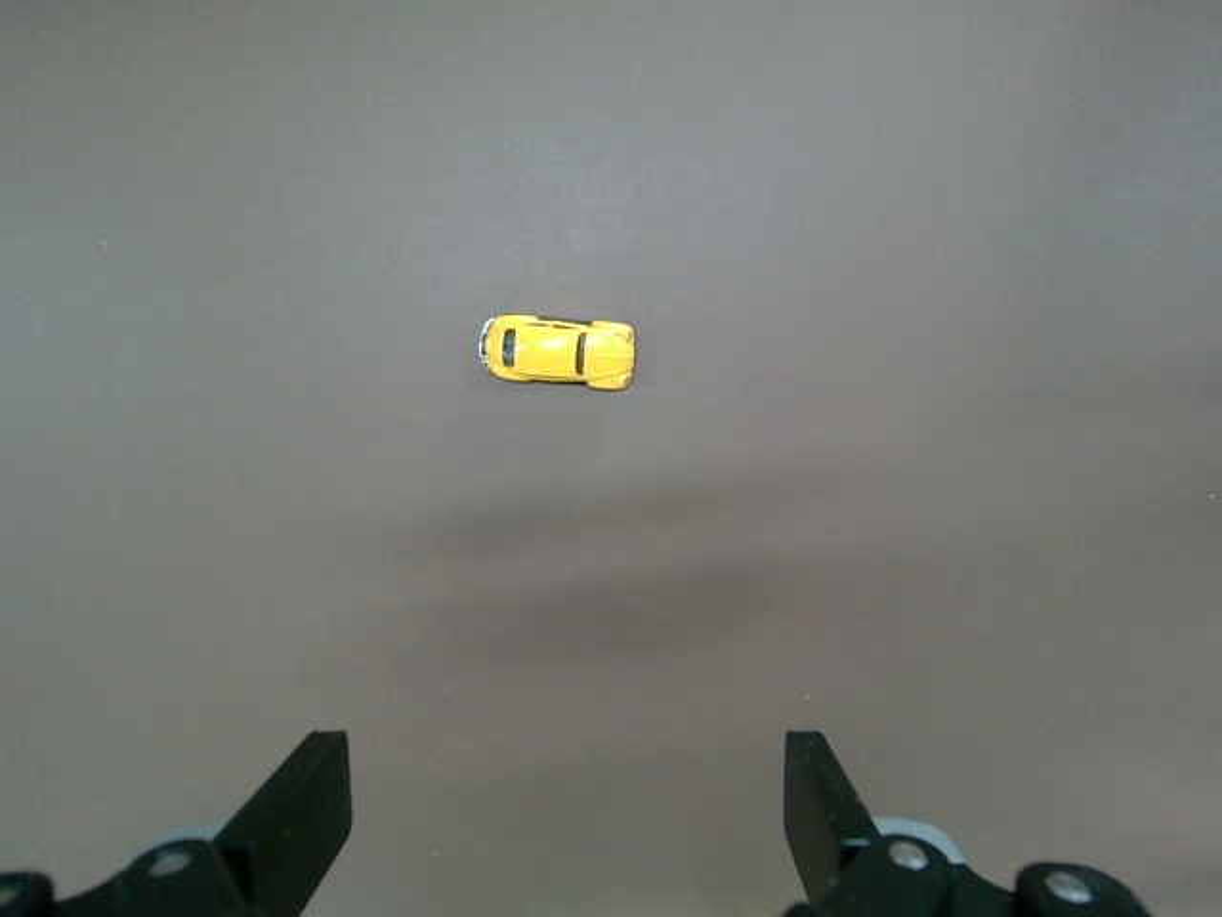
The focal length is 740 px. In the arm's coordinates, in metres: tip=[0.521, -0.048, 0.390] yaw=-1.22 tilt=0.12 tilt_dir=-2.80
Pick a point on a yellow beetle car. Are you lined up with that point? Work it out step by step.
Yellow beetle car: at (524, 348)
Where the gripper would land: (603, 439)
Error right in the picture ≈ -0.052 m
Error up in the picture ≈ 0.069 m
Picture right, in the arm's axes = (cos(yaw), sin(yaw)) = (cos(-1.22), sin(-1.22)) = (0.344, -0.939)
Picture up, in the arm's axes = (-sin(yaw), cos(yaw)) = (0.939, 0.344)
Move = error right × picture right + error up × picture up = -0.052 × (0.344, -0.939) + 0.069 × (0.939, 0.344) = (0.047, 0.073) m
New position = tip + move = (0.521, -0.048) + (0.047, 0.073) = (0.568, 0.025) m
Length of the move = √(0.047² + 0.073²) = 0.087 m
Lined up (within 0.02 m)? 0.087 ≥ 0.02, so no
